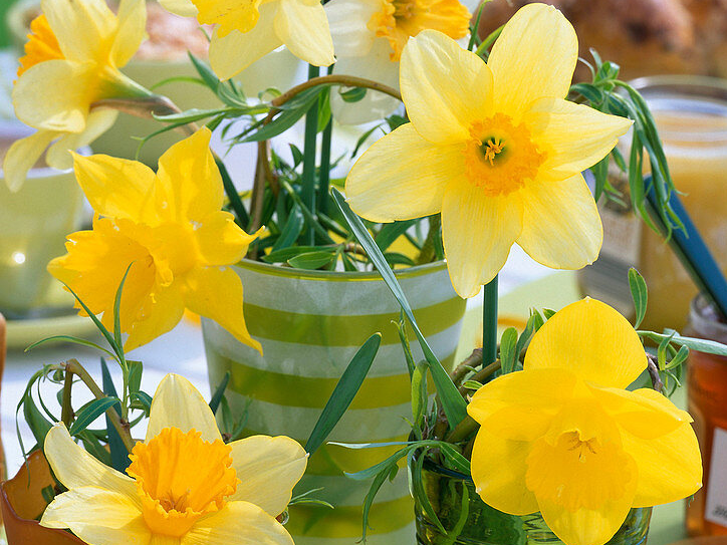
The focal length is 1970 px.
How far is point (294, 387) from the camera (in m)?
0.738
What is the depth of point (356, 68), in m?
0.707
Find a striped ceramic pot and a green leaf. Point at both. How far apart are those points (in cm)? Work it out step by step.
Striped ceramic pot: pixel (298, 397), depth ≈ 73.9 cm
Green leaf: pixel (388, 276), depth ≈ 66.3 cm
Gap across the image ≈ 5.4 cm
Depth gap = 73.9 - 66.3 = 7.6 cm
Distance = √(gap across the image² + depth gap²) = √(5.4² + 7.6²) = 9.3 cm
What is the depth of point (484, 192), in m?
0.637
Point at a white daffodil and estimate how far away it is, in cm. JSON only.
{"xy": [178, 504], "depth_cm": 65.1}
